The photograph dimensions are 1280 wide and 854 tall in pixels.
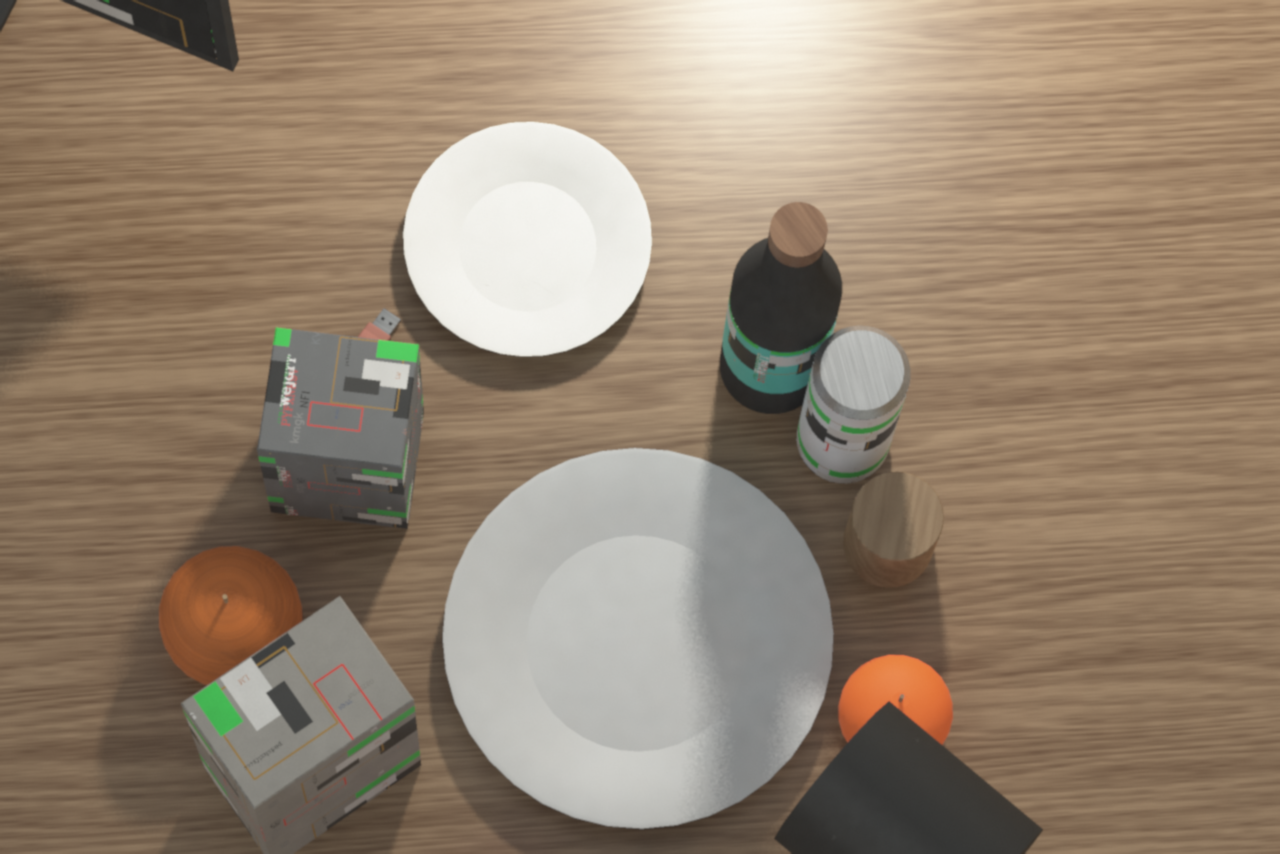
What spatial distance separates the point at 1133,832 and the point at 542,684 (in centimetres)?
33.8

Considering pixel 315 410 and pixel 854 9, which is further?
pixel 854 9

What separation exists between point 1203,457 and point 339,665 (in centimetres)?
53.5

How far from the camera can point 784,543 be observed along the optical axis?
87.60 inches

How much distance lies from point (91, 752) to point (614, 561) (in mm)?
309

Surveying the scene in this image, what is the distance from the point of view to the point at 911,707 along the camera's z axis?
216.0cm

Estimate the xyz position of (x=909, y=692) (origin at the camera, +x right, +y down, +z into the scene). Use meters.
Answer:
(0.147, 0.144, 2.162)

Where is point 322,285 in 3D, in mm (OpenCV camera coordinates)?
(-182, -81, 2280)

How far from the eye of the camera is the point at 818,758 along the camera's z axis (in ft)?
7.246

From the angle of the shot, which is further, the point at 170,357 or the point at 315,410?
the point at 170,357

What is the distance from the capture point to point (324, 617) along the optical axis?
2.054m

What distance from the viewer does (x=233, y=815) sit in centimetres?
219.0

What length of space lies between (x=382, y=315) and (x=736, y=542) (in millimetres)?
242

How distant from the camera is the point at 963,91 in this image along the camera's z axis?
2.326m

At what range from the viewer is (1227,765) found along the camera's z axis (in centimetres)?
221.4

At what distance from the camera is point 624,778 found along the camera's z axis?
86.29 inches

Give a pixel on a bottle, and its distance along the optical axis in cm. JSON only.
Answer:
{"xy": [780, 312], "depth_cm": 211.5}
